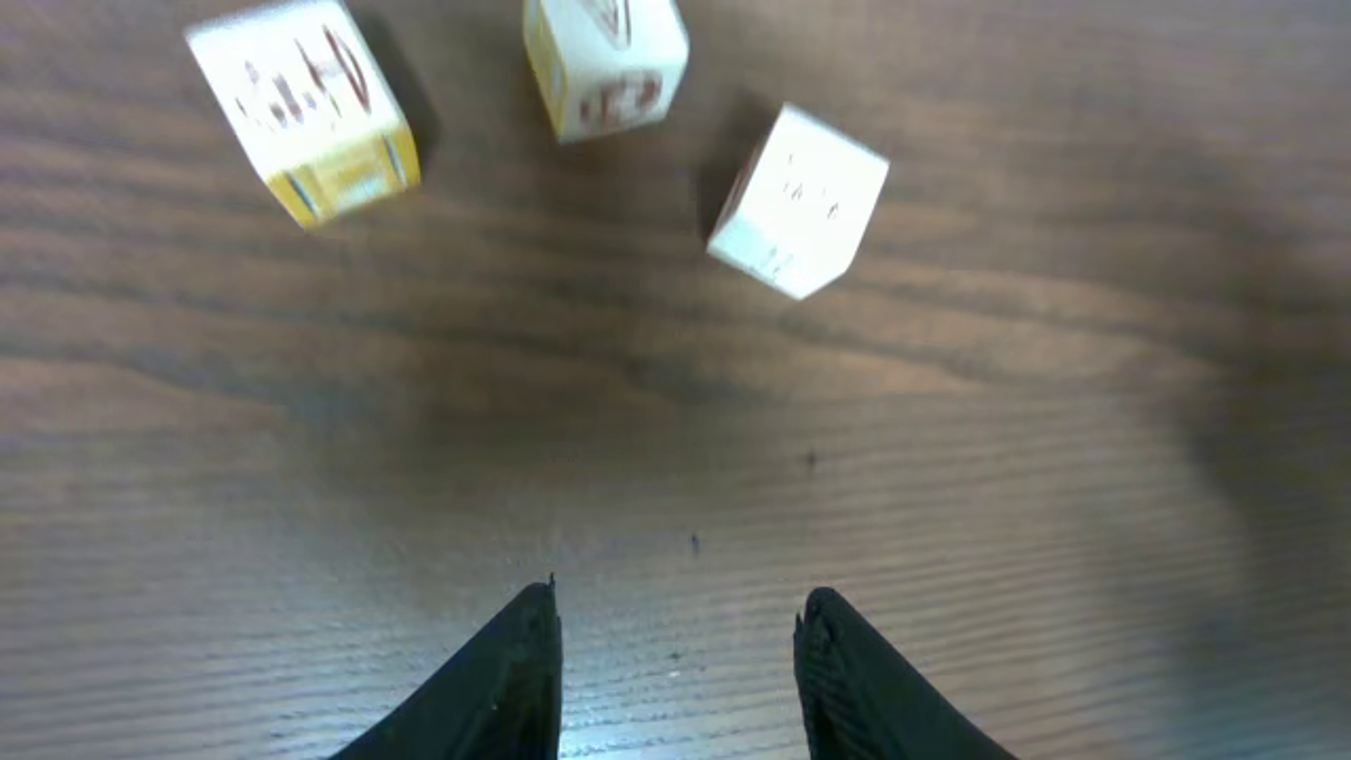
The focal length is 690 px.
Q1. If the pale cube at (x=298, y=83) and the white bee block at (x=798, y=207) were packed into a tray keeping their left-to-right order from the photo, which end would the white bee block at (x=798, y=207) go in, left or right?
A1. Right

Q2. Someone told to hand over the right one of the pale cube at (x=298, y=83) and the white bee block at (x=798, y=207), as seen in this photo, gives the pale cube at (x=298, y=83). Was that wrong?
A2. Yes

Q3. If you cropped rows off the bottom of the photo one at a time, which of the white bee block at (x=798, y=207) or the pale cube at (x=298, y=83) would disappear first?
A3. The white bee block

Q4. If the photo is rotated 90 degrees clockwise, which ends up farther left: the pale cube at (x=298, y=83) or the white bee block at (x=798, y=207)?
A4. The white bee block

